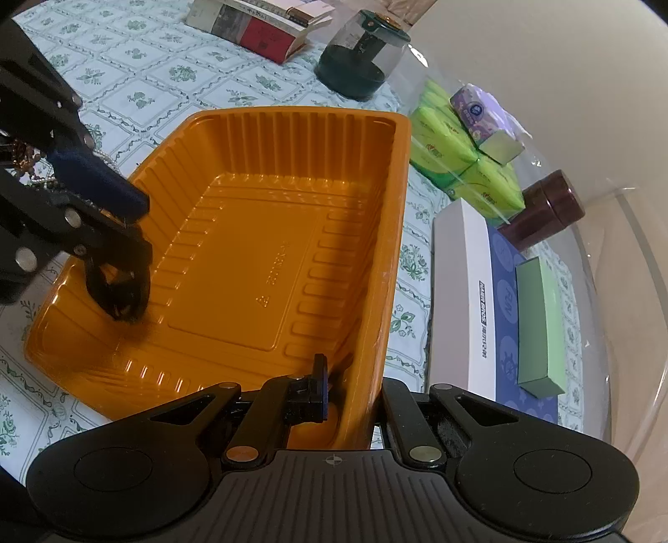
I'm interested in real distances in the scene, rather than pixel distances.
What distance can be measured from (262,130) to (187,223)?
0.341 feet

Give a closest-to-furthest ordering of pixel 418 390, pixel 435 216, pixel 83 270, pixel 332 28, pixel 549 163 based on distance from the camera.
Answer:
pixel 83 270, pixel 418 390, pixel 435 216, pixel 332 28, pixel 549 163

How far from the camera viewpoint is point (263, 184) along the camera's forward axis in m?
0.264

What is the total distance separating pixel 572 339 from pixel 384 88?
2.482 ft

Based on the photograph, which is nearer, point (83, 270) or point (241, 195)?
point (83, 270)

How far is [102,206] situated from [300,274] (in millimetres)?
134

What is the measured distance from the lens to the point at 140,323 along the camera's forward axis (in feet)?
0.622

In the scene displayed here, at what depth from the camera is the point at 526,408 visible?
1.035ft

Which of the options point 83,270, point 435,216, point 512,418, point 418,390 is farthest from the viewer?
point 435,216

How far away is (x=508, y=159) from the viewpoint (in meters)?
0.460

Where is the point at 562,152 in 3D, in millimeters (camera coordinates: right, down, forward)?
(1053, -630, 1041)

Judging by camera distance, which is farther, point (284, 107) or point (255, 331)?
point (284, 107)

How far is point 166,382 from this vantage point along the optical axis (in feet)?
0.558

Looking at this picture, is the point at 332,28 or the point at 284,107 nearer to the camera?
the point at 284,107

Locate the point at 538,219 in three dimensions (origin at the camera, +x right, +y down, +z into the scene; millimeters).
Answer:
(391, -134, 492)

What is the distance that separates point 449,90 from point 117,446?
3.710 feet

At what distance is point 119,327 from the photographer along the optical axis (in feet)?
0.583

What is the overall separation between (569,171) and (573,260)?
0.564 meters

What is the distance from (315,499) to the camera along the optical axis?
1.72 inches

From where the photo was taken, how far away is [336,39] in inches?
16.14

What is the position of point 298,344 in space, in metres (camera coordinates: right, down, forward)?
(-0.021, 0.033, 0.182)

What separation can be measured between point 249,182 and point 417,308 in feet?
0.721

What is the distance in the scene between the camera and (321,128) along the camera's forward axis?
0.756 ft
